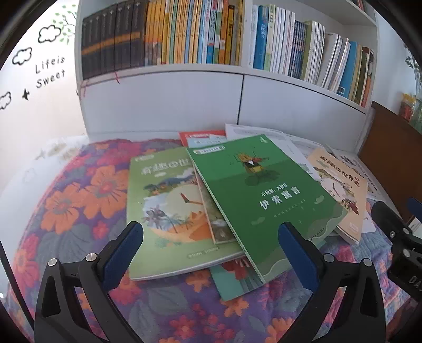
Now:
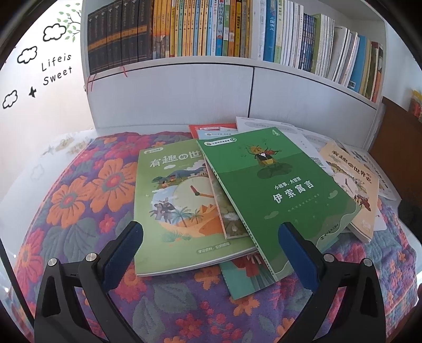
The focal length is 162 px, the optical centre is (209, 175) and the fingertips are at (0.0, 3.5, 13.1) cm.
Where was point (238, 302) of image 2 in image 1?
[229, 303]
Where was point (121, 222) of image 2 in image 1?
[114, 228]
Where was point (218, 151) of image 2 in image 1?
[207, 159]
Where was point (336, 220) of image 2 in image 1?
[322, 224]
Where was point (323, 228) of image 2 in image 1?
[309, 232]
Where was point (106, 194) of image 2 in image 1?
[99, 201]
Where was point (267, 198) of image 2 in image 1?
[254, 204]
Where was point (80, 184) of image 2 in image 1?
[73, 190]
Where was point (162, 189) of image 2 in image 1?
[153, 196]
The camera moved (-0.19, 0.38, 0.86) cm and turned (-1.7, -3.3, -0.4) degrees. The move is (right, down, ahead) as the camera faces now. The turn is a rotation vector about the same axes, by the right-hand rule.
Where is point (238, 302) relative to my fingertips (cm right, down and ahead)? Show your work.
Same point in image 1: (229, 303)
Lens distortion: too large to triangulate
Depth ~ 11.9 cm
Right of the camera ~ 2.8 cm
Down from the camera ~ 12.1 cm
From the fingertips = (right, down, depth) - fingertips = (2.8, 12.1, 11.9) - (0.0, 3.5, 13.1) = (2.8, 8.6, -1.2) cm
If I closed now, would that point be between the fingertips? no
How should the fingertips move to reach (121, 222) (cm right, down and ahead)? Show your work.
Same point in image 1: (114, 228)
Lens distortion: too large to triangulate
Depth ~ 18.2 cm
Right of the camera ~ -11.4 cm
Down from the camera ~ 6.0 cm
From the fingertips = (right, down, depth) - fingertips = (-11.4, 6.0, 18.2) - (0.0, 3.5, 13.1) = (-11.4, 2.5, 5.1) cm
If I closed now, would that point be between the fingertips? no
